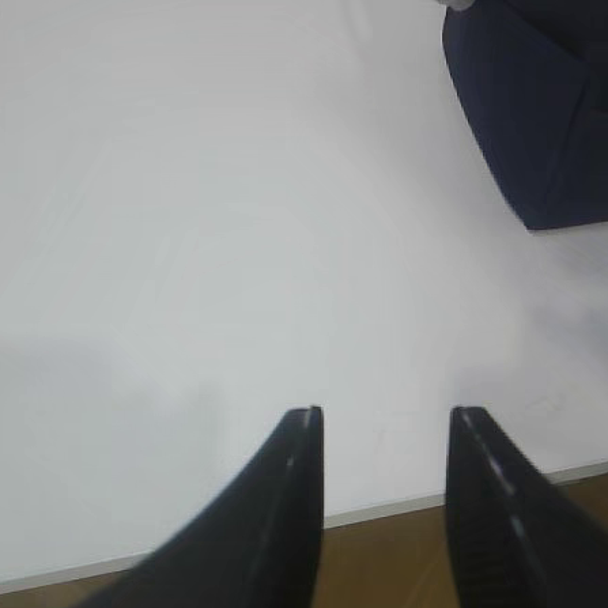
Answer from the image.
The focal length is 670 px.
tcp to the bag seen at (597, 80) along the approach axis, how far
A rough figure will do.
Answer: Approximately 243 mm.
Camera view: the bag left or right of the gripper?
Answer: Looks like right.
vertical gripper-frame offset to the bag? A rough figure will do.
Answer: Around 49 mm up, I think.
